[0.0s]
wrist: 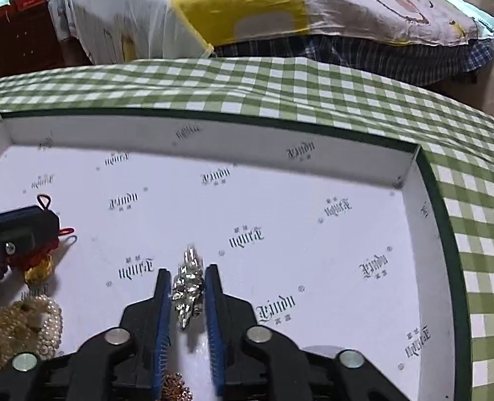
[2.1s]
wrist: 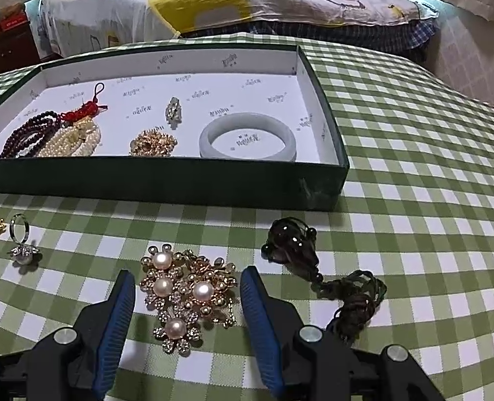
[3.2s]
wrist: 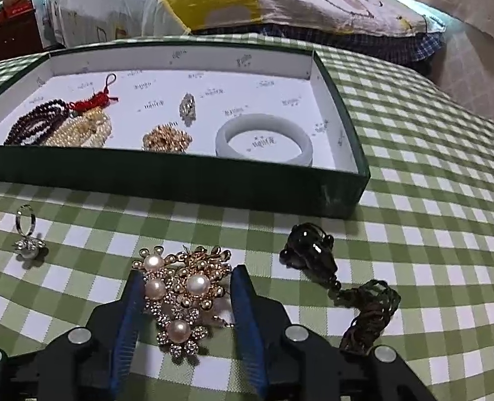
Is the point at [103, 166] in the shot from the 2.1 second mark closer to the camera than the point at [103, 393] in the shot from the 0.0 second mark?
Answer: Nope.
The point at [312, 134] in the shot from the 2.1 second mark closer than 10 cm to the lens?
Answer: Nope.
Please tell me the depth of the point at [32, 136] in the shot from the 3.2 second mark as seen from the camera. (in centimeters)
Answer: 21.3 cm.
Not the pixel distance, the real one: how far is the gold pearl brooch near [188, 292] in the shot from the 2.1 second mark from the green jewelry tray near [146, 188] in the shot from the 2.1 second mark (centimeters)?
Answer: 7.2 cm.
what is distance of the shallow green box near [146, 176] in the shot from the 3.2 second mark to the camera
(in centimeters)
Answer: 16.3 cm.
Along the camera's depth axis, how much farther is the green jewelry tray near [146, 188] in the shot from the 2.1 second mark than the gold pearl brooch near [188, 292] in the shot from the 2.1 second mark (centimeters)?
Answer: 4.2 cm.
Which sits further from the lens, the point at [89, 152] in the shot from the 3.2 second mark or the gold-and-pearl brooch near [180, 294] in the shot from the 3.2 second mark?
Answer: The point at [89, 152] in the shot from the 3.2 second mark.
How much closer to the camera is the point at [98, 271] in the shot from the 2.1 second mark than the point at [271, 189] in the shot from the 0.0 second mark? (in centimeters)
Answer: 4.0 cm.
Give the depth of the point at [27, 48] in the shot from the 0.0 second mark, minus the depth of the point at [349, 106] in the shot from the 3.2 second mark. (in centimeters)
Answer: 111.4 cm.
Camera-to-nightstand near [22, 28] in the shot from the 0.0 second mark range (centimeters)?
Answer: 129.4 cm.
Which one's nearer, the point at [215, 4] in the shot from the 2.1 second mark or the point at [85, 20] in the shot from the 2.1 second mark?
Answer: The point at [215, 4] in the shot from the 2.1 second mark.
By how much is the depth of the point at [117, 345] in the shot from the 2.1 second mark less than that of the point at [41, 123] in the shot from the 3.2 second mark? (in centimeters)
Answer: 14.9 cm.
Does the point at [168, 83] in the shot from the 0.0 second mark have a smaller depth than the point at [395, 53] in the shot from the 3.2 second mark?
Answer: Yep.
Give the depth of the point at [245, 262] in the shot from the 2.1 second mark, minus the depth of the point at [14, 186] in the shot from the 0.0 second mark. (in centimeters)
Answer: -2.5 cm.
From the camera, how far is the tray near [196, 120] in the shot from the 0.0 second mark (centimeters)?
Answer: 18.2 cm.
